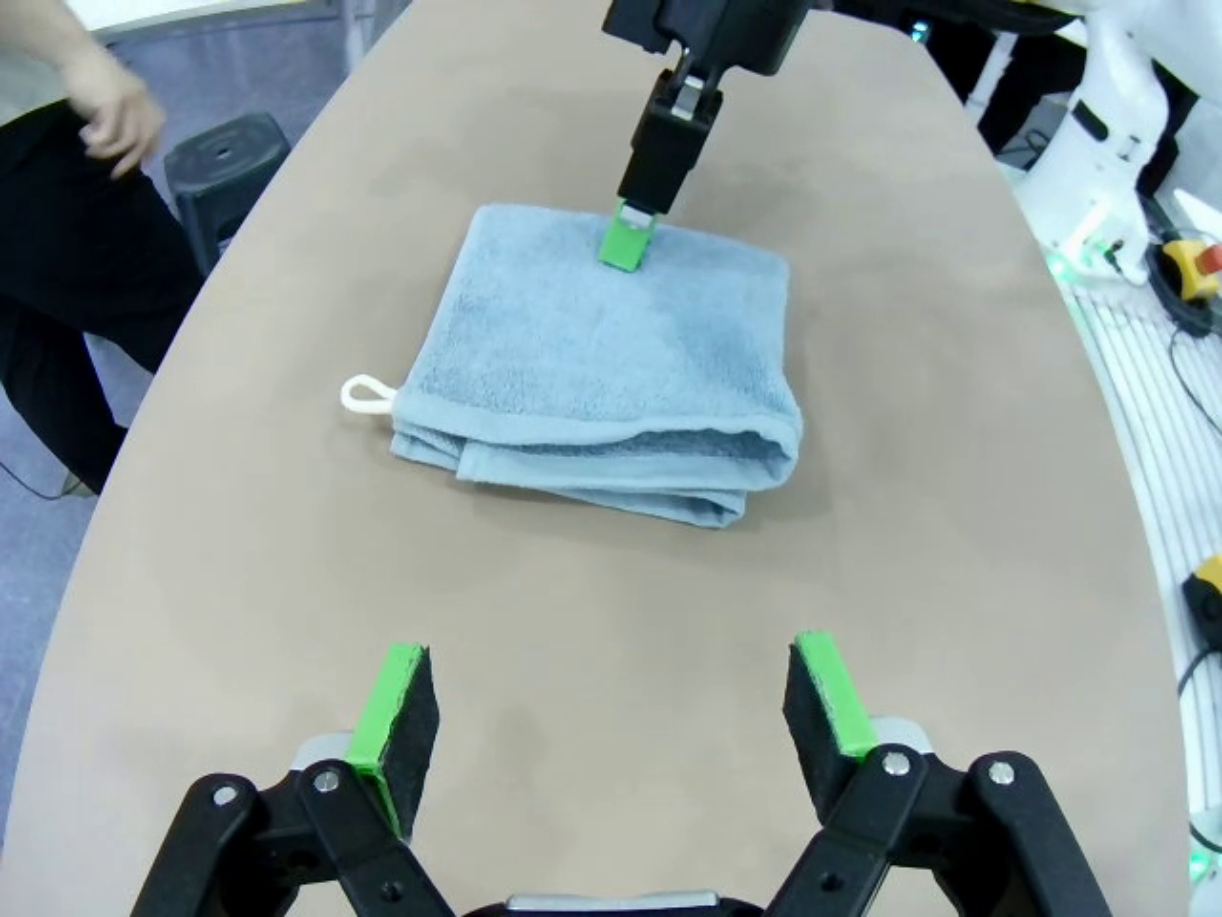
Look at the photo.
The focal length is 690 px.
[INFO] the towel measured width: 8 inches.
